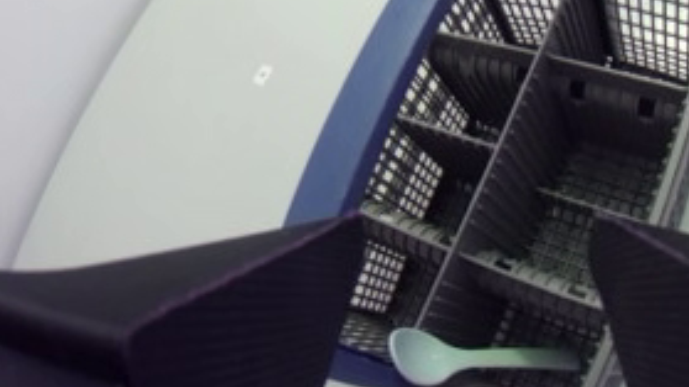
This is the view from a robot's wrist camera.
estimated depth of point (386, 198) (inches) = 11.8
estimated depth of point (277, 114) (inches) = 18.4
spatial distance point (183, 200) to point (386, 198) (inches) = 10.1
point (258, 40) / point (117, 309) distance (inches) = 19.3
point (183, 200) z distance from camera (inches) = 19.5
